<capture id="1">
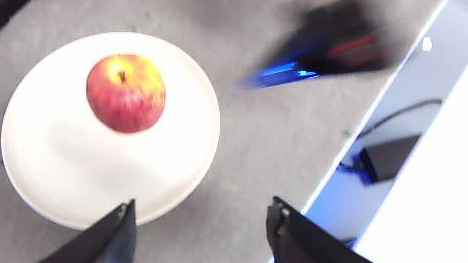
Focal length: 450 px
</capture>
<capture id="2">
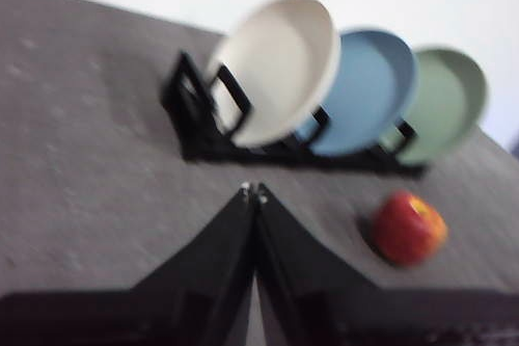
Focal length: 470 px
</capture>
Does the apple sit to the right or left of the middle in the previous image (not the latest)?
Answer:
left
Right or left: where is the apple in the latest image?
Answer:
right
